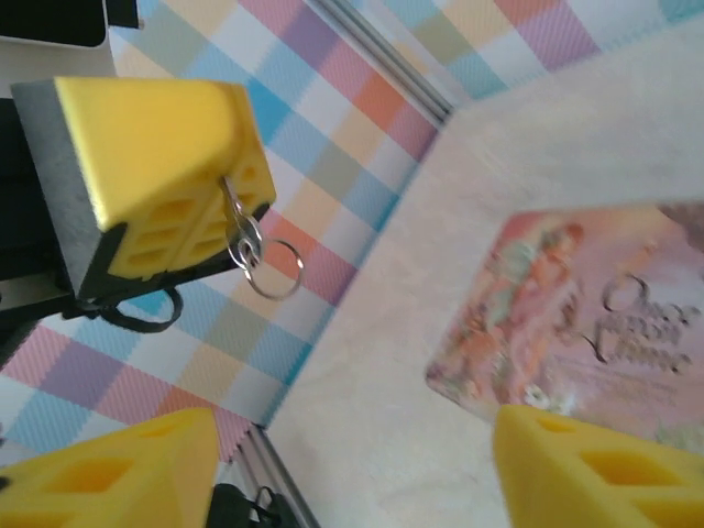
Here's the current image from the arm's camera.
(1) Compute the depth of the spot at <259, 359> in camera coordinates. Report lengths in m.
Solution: 0.802m.
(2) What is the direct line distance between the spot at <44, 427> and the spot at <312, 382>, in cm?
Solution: 41.7cm.
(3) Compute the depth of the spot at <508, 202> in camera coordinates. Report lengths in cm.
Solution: 55.5cm.
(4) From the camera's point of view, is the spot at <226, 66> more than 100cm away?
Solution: No.
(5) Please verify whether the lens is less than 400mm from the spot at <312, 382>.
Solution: No.
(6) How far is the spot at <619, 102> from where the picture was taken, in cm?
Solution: 49.4cm.
